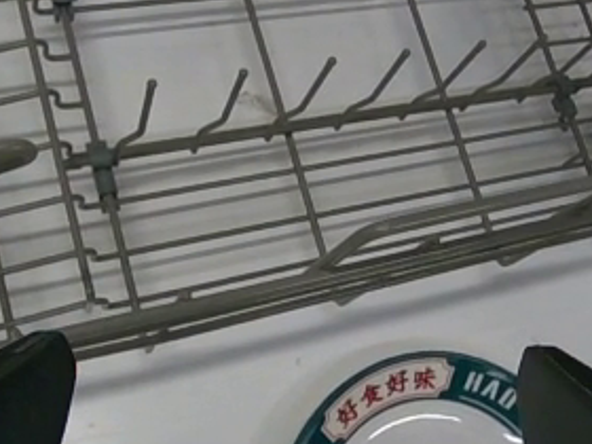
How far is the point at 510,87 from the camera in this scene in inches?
21.80

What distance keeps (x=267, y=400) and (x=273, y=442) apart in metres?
0.024

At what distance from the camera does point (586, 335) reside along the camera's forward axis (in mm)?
536

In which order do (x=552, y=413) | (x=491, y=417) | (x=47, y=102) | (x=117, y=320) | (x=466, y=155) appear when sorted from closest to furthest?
(x=552, y=413) < (x=117, y=320) < (x=47, y=102) < (x=491, y=417) < (x=466, y=155)

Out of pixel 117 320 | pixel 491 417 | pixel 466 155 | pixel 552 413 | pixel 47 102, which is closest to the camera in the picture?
pixel 552 413

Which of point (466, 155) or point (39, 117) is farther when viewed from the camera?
point (466, 155)

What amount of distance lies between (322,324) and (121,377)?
11.9 centimetres

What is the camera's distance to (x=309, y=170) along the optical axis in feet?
1.664

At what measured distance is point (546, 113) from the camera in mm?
568

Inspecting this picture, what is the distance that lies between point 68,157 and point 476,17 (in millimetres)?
298

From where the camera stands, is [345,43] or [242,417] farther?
[345,43]

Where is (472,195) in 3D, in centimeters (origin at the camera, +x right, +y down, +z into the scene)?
(11.4, -1.7, 53.4)

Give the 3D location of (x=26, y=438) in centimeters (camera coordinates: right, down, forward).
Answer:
(-4.2, 3.4, 12.9)

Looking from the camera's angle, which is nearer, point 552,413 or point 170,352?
point 552,413

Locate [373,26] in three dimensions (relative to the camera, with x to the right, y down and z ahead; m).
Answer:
(0.051, -0.129, 0.554)

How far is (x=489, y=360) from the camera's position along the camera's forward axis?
51.1cm

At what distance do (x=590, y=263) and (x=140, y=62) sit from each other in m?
0.321

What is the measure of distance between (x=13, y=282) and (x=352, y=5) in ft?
0.919

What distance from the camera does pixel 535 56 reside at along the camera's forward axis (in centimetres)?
57.9

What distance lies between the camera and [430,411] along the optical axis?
481 mm

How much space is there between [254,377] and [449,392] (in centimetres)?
11.6

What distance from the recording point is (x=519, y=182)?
55.0cm

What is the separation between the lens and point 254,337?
0.474 metres
